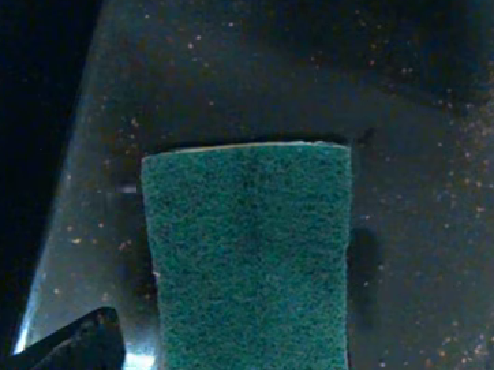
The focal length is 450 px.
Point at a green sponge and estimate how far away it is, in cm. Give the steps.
Pixel: (249, 271)
Opposite edges: (157, 281), (345, 281)
Span in pixels = 345 − 157 = 188 px
Real span ≈ 5.5 cm
Depth = focal length × real span / span in pixels = 450 × 5.5 / 188 = 13.2 cm
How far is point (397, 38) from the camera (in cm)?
14.9
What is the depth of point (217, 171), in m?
0.13
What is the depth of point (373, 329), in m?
0.15
